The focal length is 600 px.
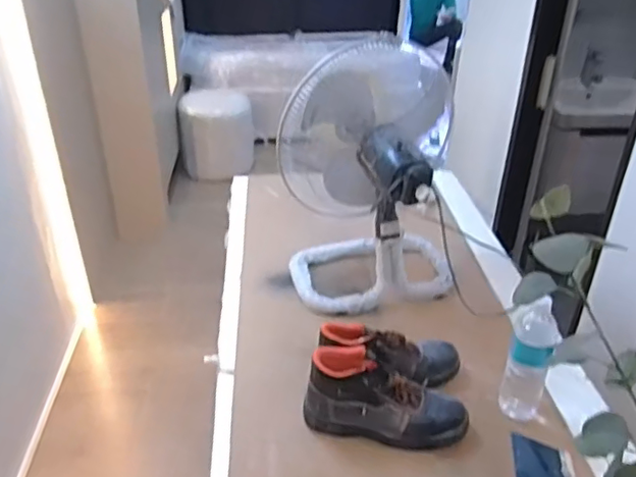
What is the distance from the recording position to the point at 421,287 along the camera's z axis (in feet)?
4.64

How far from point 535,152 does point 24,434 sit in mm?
2071

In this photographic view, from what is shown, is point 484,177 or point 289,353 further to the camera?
point 484,177

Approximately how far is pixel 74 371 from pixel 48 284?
365mm

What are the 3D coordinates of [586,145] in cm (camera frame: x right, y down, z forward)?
(109.4, -38.0, 243.6)

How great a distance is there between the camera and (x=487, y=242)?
5.384 ft

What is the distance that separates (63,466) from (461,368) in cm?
135.6

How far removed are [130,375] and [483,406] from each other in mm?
1579

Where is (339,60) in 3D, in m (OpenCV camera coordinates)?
(0.045, -0.366, 1.231)

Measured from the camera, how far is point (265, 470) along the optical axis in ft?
3.30

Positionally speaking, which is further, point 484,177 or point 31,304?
point 484,177

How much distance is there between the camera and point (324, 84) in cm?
124.8

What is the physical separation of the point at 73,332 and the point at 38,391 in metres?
0.35

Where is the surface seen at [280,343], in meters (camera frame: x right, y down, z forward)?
(-0.078, 0.223, 1.261)

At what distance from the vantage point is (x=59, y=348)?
221.3 cm

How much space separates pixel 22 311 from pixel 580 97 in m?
2.40

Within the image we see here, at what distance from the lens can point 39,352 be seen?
2.03 meters

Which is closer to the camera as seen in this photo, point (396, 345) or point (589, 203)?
point (396, 345)

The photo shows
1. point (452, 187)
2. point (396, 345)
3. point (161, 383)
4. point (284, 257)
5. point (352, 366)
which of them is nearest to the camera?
point (352, 366)

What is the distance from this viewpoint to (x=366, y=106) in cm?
135.0

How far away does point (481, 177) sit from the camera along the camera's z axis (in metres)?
2.56

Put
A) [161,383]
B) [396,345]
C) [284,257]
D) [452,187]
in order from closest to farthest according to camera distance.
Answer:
[396,345] < [284,257] < [452,187] < [161,383]

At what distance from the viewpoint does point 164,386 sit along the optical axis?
2.27 m
